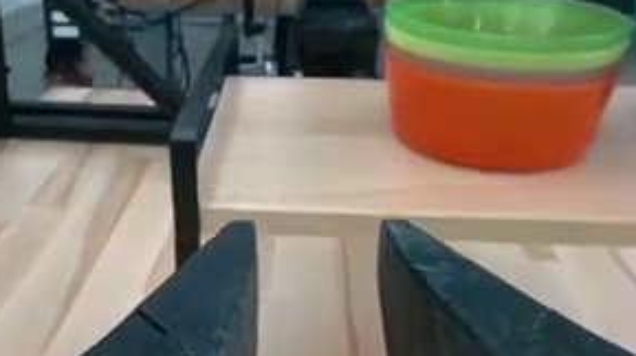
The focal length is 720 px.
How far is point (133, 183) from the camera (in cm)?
74.1
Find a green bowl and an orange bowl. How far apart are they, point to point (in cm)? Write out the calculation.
Green bowl: at (491, 60), depth ≈ 32.2 cm
Orange bowl: at (491, 126), depth ≈ 33.0 cm
Difference across the image ≈ 2.9 cm
Depth difference = 33.0 - 32.2 = 0.8 cm
Straight-line distance = sqrt(difference across the image^2 + depth difference^2) = sqrt(2.9^2 + 0.8^2) = 3.0 cm
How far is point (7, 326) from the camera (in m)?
0.502
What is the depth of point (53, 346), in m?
0.480
